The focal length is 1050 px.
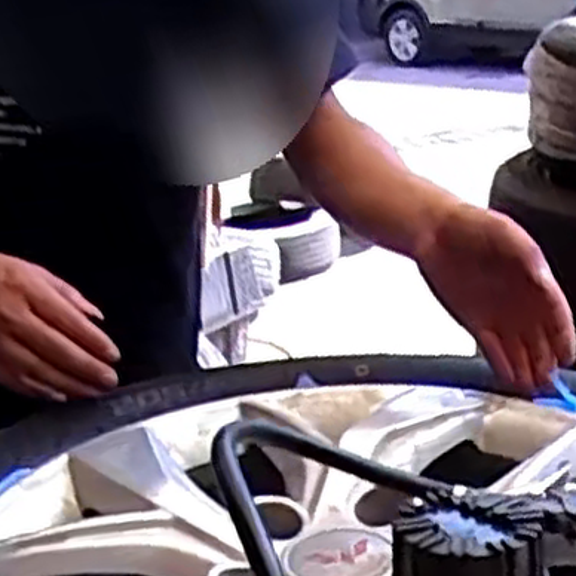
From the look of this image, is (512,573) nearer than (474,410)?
Yes

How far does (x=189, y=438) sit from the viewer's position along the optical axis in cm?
76.3

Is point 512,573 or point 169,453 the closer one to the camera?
point 512,573

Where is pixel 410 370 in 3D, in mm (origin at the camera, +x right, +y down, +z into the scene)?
(103, 69, 876)

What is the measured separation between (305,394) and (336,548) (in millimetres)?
207

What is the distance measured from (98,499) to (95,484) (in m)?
0.015

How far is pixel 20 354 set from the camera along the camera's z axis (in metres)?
0.785

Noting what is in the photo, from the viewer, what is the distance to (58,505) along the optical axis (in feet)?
2.208

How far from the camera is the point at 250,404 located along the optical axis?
79.2cm

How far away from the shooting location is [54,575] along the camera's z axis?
0.596 m

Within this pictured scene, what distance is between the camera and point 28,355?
0.788 m

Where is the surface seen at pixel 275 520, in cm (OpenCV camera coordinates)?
(-0.8, 14.4, 64.5)

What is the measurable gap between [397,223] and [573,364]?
19.0 cm

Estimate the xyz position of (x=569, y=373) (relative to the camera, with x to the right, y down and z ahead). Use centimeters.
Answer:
(20.7, 6.2, 75.6)

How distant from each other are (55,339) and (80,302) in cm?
3.7

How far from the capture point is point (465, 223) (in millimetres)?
771

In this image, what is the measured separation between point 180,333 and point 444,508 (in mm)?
839

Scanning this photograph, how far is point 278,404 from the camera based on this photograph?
0.791 m

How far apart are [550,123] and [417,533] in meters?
1.239

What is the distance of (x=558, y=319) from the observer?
76.5 centimetres
